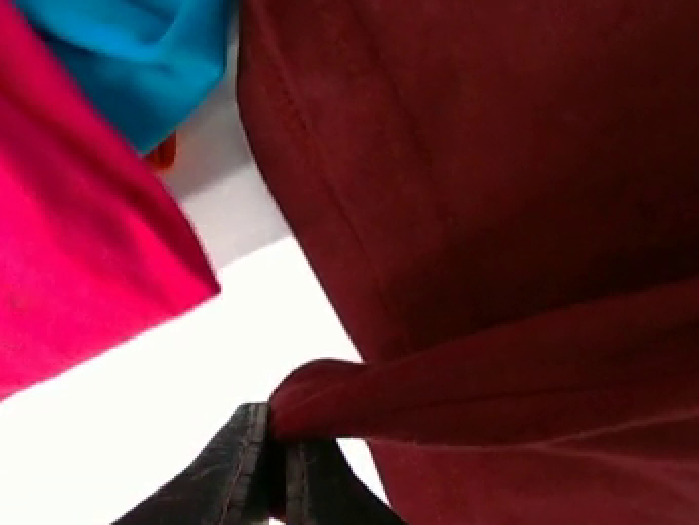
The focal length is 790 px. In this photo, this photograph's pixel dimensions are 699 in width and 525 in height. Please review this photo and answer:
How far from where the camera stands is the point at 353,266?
0.174m

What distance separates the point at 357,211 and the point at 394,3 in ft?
0.134

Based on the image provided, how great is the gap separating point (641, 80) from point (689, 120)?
0.011m

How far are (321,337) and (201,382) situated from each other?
0.148ft

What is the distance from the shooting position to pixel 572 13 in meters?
0.138

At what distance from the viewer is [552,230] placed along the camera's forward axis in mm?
156

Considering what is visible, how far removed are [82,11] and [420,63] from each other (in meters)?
0.062

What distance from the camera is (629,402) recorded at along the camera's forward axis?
0.142 m

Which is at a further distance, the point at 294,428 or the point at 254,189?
the point at 254,189

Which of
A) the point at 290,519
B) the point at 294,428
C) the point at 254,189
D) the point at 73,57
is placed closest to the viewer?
the point at 290,519

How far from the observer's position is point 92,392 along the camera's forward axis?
0.243 meters

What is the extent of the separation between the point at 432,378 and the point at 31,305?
3.02 inches

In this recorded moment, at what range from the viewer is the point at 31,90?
0.450 feet

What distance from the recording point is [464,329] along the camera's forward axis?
16.9cm

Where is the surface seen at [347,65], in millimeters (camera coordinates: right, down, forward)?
(-1, -37, 153)

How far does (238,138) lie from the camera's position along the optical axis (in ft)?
0.592

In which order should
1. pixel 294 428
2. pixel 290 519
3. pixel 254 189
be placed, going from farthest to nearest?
1. pixel 254 189
2. pixel 294 428
3. pixel 290 519

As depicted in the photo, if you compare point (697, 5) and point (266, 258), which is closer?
point (697, 5)

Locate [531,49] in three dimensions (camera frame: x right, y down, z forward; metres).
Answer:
(0.032, -0.037, 0.143)

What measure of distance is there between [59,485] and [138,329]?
0.152 m

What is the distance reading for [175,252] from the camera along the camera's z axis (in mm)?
147

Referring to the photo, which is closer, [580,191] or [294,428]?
[294,428]

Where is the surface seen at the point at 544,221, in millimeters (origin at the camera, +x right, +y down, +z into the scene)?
(37, -7, 155)
